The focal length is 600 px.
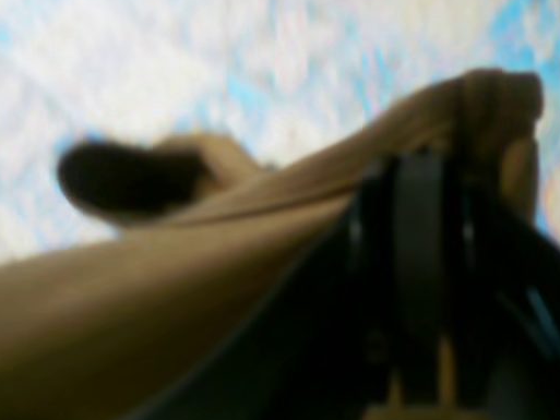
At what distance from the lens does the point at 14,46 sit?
64.3cm

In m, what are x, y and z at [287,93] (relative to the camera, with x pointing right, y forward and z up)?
(0.008, 0.416, 0.078)

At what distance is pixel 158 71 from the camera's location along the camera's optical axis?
50.5 cm

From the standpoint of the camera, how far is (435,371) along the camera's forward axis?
92 mm

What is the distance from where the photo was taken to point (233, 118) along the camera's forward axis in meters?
0.43

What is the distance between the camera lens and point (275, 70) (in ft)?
1.43

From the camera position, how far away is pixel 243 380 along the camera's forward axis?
0.228ft

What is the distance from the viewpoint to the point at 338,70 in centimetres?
40.3

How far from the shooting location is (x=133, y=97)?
503 mm

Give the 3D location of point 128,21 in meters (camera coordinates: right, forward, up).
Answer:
(-0.124, 0.569, 0.162)

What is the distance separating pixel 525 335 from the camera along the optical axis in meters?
0.07

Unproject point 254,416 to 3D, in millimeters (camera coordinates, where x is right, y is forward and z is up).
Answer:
(-2, 63, -21)
